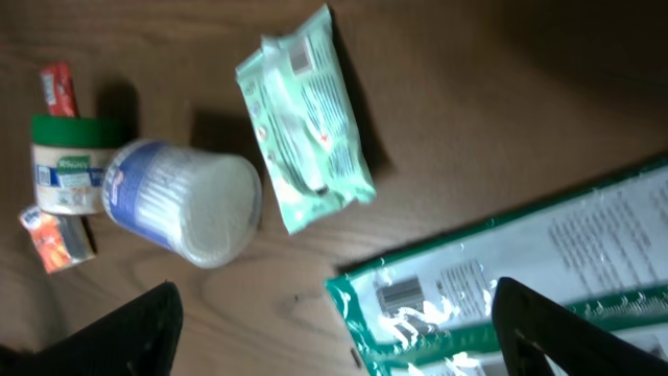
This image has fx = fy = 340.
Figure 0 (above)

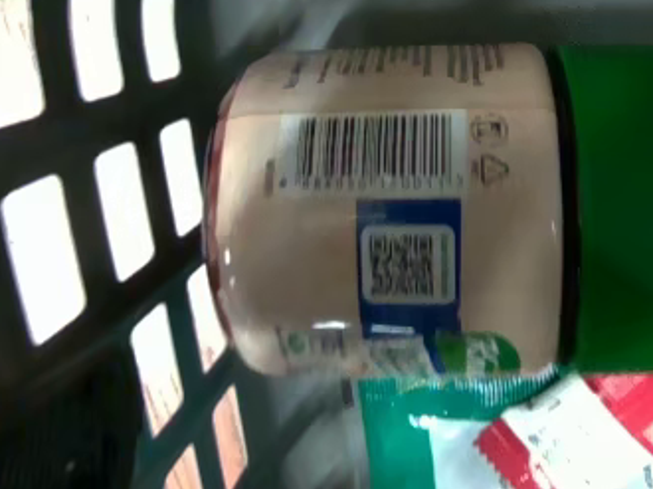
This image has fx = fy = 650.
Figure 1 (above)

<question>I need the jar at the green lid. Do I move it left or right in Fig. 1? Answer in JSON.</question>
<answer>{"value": "right"}</answer>
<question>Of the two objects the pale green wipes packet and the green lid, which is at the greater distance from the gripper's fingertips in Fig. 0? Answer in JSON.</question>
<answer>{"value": "green lid"}</answer>
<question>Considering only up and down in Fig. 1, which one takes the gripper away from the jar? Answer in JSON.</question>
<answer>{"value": "down"}</answer>
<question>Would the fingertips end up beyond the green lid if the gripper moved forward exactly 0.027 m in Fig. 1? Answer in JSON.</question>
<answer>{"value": true}</answer>
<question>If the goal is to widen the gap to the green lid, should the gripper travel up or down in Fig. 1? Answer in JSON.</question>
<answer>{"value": "down"}</answer>
